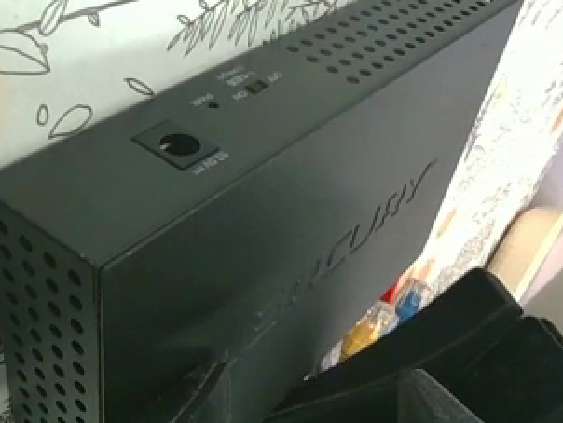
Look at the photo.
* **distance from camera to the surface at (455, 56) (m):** 0.182
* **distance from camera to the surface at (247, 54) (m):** 0.149
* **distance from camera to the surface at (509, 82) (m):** 0.366
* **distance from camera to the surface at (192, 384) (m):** 0.125
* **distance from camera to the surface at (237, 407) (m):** 0.176
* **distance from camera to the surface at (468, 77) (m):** 0.201
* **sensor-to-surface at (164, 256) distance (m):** 0.111
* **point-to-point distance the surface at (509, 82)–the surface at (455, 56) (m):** 0.199
